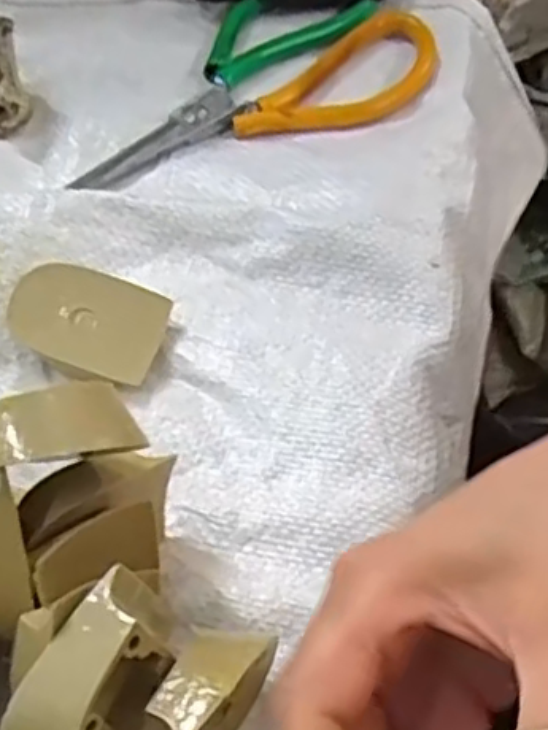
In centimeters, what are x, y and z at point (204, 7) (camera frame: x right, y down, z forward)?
(-3.6, -17.8, 48.3)

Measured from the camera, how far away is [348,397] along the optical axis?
33.3 centimetres

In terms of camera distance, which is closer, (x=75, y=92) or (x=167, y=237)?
(x=167, y=237)

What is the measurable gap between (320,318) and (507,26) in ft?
2.138

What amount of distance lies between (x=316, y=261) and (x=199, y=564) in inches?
5.44

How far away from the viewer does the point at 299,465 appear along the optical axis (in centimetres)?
32.0

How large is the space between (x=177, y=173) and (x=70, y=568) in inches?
8.54

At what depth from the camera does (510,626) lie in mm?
191

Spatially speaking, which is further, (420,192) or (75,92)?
(75,92)

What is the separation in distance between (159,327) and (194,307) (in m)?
0.019

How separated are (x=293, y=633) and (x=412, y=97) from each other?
0.268 metres

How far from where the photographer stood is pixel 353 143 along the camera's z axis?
0.414 metres

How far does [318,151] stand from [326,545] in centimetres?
19.1

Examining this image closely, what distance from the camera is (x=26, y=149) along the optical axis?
0.434m

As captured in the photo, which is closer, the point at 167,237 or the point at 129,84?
the point at 167,237

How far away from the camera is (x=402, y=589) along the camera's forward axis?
0.193m

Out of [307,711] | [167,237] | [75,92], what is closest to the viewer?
[307,711]

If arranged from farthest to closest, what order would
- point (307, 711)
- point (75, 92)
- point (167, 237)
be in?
point (75, 92) → point (167, 237) → point (307, 711)

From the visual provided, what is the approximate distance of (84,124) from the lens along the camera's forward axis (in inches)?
17.31

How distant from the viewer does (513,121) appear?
51.0 cm

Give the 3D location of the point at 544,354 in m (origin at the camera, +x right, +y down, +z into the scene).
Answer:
(0.289, -0.007, 0.974)

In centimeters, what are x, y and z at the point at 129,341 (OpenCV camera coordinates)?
(-5.5, -0.7, 34.6)

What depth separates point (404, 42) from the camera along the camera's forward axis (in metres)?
0.465
